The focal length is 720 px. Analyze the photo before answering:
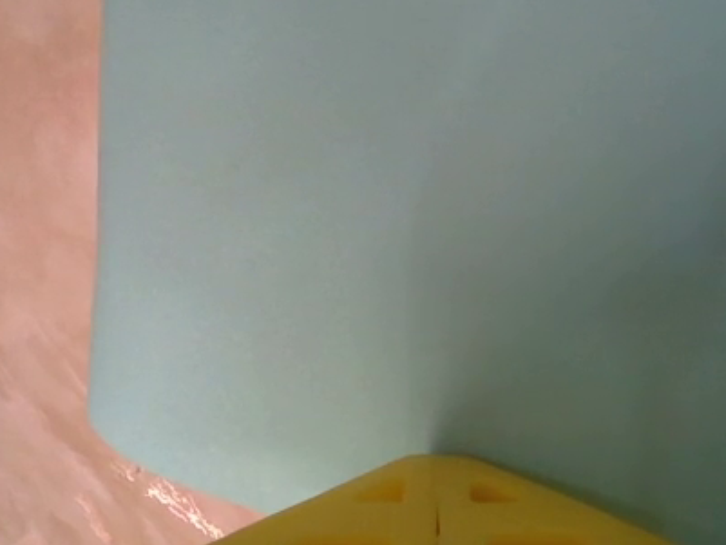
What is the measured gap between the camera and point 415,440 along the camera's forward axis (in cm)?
9.3

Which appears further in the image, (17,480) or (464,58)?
(17,480)

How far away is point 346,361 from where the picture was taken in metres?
0.095

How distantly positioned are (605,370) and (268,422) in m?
0.054

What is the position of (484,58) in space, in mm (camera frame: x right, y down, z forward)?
(12, -21, 70)

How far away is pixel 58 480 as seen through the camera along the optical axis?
16.1 cm

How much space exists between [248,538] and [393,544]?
0.014 meters

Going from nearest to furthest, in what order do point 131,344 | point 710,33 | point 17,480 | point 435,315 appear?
point 710,33
point 435,315
point 131,344
point 17,480

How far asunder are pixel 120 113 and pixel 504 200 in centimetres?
6.3

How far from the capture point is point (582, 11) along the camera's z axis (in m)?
0.063

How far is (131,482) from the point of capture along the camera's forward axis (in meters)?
0.143

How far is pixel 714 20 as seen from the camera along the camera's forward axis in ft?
0.186

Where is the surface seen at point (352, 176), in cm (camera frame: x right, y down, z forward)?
(-0.1, -1.1, 8.4)

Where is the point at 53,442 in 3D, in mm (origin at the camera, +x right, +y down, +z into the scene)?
(-64, 35, 157)

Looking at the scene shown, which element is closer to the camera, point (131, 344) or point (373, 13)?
point (373, 13)

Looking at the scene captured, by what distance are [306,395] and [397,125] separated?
0.042 metres

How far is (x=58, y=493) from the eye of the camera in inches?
6.43

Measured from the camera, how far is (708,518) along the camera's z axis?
0.239 ft

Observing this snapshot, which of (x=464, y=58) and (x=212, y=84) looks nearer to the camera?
(x=464, y=58)

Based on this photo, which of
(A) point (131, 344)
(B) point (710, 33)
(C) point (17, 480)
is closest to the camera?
(B) point (710, 33)

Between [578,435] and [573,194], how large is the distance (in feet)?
0.090

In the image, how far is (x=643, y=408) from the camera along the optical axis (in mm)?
72

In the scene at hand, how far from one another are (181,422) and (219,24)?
6.7cm
